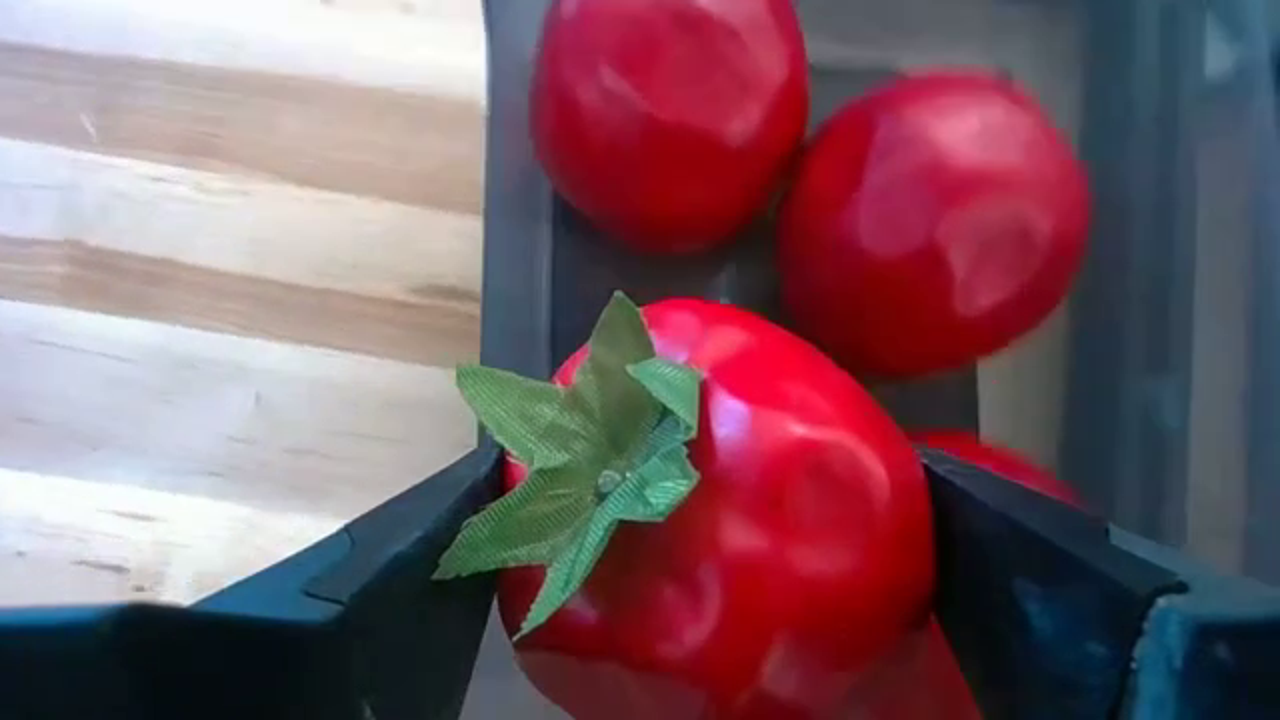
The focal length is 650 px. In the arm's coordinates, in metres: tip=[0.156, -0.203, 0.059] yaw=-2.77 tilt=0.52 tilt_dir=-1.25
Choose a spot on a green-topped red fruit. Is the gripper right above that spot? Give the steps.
Green-topped red fruit: pixel (705, 537)
Where the gripper would land: (715, 472)
Gap right in the image ≈ -0.005 m
Gap up in the image ≈ -0.008 m
Image right, in the arm's axes = (cos(yaw), sin(yaw)) = (cos(-2.77), sin(-2.77)) = (-0.932, -0.363)
Image up, in the arm's axes = (-sin(yaw), cos(yaw)) = (0.363, -0.932)
Move = gap right × image right + gap up × image up = -0.005 × (-0.932, -0.363) + (-0.008) × (0.363, -0.932) = (0.002, 0.009) m
New position = tip + move = (0.156, -0.203) + (0.002, 0.009) = (0.158, -0.194) m
Length of the move = √(0.002² + 0.009²) = 0.009 m
Lined up (within 0.02 m)? 0.009 < 0.02, so yes
